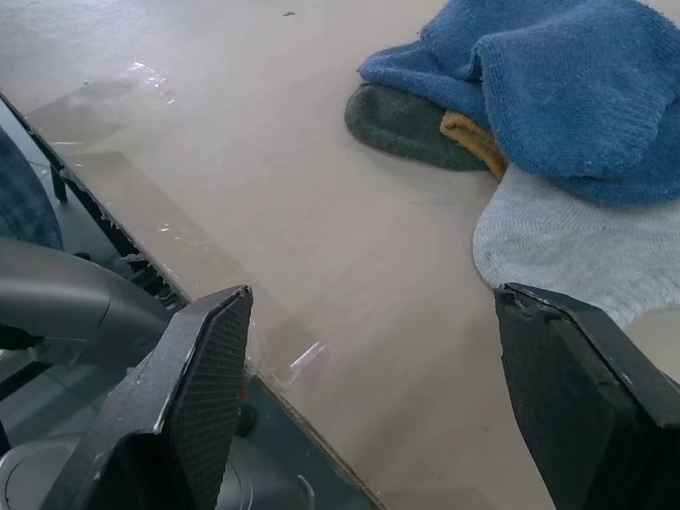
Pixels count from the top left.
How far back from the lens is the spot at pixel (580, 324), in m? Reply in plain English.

The z-distance from the camera to the spot at pixel (580, 324) is 0.071m.

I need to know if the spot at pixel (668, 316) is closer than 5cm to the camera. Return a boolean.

False

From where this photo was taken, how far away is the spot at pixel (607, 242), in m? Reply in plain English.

Looking through the camera, the spot at pixel (607, 242) is about 0.140m away.

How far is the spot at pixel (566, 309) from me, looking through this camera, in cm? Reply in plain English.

The estimated depth of the spot at pixel (566, 309) from the camera is 7.5cm.

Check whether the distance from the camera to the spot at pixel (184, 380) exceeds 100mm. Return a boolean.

False

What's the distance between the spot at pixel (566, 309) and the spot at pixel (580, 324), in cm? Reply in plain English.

Measured in 3D, the distance from the spot at pixel (566, 309) to the spot at pixel (580, 324) is 0.5cm.

